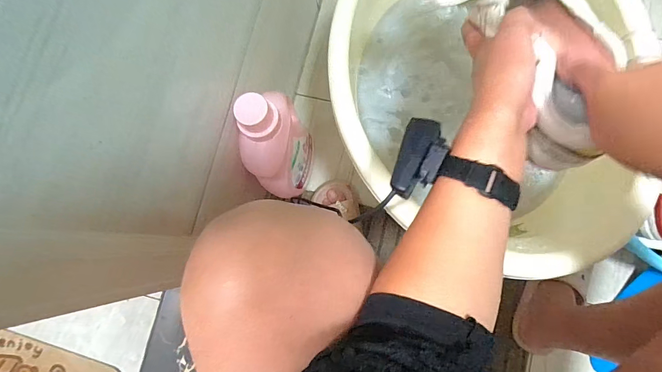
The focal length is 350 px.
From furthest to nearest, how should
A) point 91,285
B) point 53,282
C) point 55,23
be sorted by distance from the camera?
point 91,285
point 53,282
point 55,23

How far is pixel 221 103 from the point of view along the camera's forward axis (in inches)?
19.14

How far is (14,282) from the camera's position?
233mm

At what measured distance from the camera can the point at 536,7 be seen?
1.099ft

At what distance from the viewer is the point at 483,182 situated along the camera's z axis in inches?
10.62

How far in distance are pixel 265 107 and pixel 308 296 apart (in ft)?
0.953

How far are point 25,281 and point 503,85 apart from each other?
15.11 inches

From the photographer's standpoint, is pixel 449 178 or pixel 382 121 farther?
pixel 382 121

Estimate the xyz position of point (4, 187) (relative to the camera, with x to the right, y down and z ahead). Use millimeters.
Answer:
(-192, 1, 213)

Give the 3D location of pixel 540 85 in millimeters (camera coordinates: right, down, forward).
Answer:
(187, -89, 305)

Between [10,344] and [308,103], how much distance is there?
2.452ft

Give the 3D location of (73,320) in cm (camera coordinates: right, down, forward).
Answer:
(-50.9, 26.7, 71.2)

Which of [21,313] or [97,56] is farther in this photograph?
[97,56]

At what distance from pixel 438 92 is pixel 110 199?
46.9 centimetres

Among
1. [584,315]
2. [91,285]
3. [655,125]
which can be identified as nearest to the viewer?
[655,125]

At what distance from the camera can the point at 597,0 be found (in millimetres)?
454

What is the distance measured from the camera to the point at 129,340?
69.7cm

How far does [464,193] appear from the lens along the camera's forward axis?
0.886 ft

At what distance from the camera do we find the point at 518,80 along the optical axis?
283 millimetres

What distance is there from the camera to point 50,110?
250mm

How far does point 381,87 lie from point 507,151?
1.059 feet

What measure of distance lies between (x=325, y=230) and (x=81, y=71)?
22.3 cm

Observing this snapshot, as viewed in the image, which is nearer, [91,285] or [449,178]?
[449,178]
